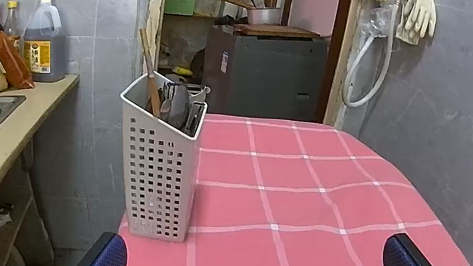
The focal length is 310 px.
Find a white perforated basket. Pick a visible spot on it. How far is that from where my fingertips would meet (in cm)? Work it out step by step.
Where the fingertips would meet: pixel (254, 227), depth ≈ 13.1 cm
White perforated basket: pixel (160, 158), depth ≈ 29.8 cm
Ahead = object depth − fingertip depth = 29.8 − 13.1 = 16.7 cm
Right of the fingertips ≈ -9.4 cm
Down from the fingertips ≈ -2.3 cm
Distance = √(ahead² + right² + down²) = √(16.7² + (-9.4)² + (-2.3)²) = 19.3 cm
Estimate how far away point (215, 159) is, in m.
0.54
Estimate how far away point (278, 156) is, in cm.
58.3
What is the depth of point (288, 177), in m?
0.53
